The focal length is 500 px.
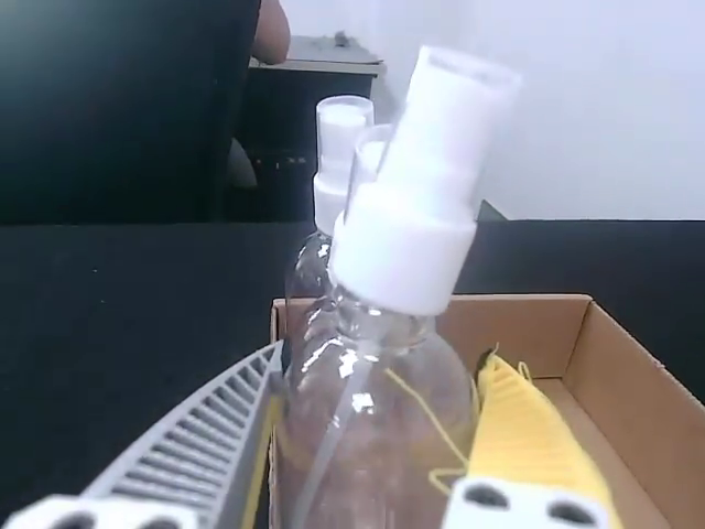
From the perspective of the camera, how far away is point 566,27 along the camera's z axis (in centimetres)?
91.8

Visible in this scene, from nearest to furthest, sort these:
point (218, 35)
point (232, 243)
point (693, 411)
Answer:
point (693, 411) < point (232, 243) < point (218, 35)

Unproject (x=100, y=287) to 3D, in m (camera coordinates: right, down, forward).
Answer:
(-0.162, 0.020, 0.342)

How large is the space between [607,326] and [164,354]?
0.761 feet

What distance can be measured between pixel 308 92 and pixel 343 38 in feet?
0.96

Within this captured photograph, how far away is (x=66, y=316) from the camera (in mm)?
310

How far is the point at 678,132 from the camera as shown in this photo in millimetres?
737

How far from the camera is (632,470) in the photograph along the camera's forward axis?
0.757 ft

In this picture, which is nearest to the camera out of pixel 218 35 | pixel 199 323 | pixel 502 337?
pixel 502 337

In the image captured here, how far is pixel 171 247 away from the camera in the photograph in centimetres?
40.2

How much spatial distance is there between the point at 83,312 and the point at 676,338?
403mm

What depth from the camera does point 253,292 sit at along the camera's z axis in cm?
35.4

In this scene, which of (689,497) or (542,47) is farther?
(542,47)

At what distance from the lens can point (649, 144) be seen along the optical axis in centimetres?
78.3

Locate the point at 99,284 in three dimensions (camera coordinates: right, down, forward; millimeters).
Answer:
(-164, 18, 344)

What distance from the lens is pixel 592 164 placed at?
0.90 meters

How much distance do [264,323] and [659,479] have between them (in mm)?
221

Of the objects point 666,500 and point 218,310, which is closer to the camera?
point 666,500

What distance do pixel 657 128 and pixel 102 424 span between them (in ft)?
2.77

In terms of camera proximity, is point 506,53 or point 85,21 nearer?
point 85,21

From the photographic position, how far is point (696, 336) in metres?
0.36

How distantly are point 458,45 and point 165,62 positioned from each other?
905mm

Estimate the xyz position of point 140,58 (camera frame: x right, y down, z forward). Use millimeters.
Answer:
(-207, -206, 521)
